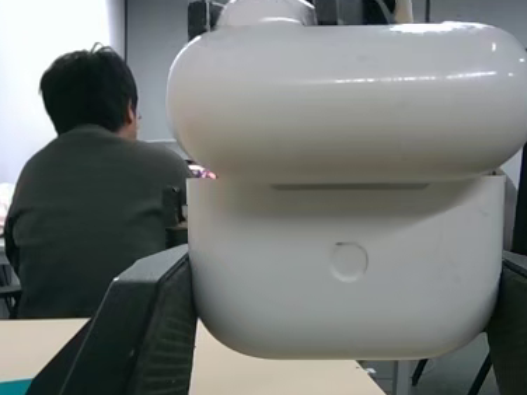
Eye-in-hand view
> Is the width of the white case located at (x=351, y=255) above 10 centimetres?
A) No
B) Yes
A) No
